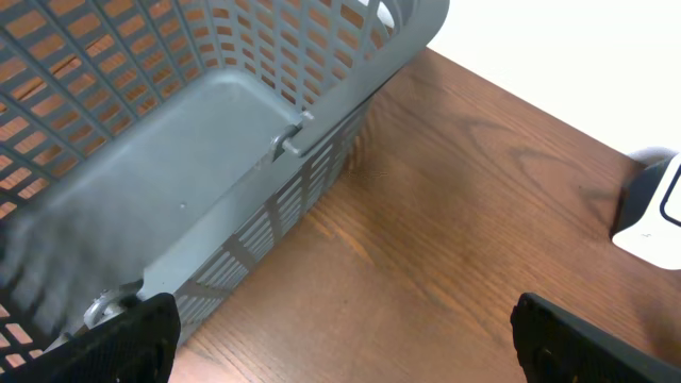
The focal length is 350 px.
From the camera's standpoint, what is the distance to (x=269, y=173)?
154 mm

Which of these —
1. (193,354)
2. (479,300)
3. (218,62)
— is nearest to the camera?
(193,354)

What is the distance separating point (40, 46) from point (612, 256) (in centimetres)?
67.4

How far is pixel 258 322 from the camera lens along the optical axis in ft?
1.271

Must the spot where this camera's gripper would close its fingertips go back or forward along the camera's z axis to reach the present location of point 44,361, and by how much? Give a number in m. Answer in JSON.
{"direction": "back", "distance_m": 0.032}

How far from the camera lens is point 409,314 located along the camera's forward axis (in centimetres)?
40.4

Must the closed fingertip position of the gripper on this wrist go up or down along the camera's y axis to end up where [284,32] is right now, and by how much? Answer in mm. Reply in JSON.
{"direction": "up", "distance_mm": 211}

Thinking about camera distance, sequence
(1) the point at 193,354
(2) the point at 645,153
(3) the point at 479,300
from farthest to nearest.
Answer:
1. (2) the point at 645,153
2. (3) the point at 479,300
3. (1) the point at 193,354

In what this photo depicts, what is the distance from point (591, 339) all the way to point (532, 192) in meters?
0.468

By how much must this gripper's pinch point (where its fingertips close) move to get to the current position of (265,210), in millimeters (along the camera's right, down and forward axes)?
(-50, -22, 133)

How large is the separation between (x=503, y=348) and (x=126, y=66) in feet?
1.722

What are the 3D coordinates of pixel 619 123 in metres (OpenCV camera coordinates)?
(0.396, -0.098, 0.490)

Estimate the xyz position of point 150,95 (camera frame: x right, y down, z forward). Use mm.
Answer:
(-234, -118, 416)

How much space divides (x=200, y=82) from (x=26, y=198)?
233 millimetres

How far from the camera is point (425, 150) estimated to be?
0.490 metres

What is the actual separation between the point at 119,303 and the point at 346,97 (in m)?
0.129

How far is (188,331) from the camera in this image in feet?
1.079

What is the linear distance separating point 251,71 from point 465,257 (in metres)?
0.371

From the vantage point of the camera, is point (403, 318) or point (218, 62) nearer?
point (403, 318)

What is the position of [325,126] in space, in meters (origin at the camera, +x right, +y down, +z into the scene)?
(-0.009, -0.031, 0.163)

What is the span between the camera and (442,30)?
533 millimetres

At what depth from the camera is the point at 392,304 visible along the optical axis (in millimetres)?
407

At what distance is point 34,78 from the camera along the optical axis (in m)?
0.309

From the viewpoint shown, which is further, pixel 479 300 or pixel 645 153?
pixel 645 153

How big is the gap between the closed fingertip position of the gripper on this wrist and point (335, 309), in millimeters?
322

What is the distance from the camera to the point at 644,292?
43.7 cm
